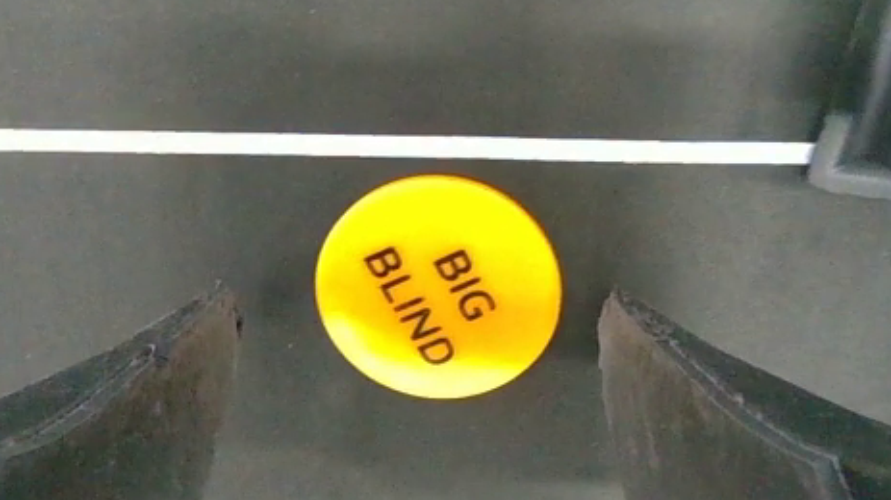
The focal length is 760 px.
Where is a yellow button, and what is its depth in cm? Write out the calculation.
Location: (435, 275)
Edges: (316, 286), (560, 286)
Span in pixels = 560 − 316 = 244 px
Actual span ≈ 4.9 cm
Distance from the camera = focal length × actual span ÷ span in pixels = 760 × 4.9 ÷ 244 = 15.3 cm
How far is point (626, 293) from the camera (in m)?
0.150
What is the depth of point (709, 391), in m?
0.093
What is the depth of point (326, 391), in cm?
16.7
